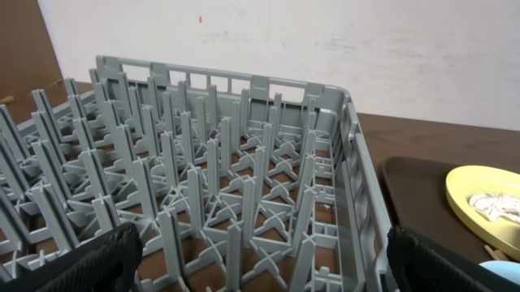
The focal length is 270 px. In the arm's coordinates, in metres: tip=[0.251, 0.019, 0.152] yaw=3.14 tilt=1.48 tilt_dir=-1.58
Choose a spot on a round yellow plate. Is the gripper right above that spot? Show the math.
Round yellow plate: at (472, 181)
Spot straight below the gripper: below the image
Offset right in the image: about 0.333 m
Offset up in the image: about 0.248 m
Image right, in the arm's axes = (cos(yaw), sin(yaw)) = (cos(3.14), sin(3.14)) = (-1.000, 0.002)
Image up, in the arm's axes = (-sin(yaw), cos(yaw)) = (-0.002, -1.000)
Move = offset right * image right + offset up * image up = 0.333 * (-1.000, 0.002) + 0.248 * (-0.002, -1.000) = (-0.333, -0.247) m
New position = tip + move = (0.251, 0.019) + (-0.333, -0.247) = (-0.082, -0.228) m
Length of the move = sqrt((-0.333)^2 + (-0.247)^2) = 0.415 m
Lined up (within 0.02 m)? 0.415 >= 0.02, so no
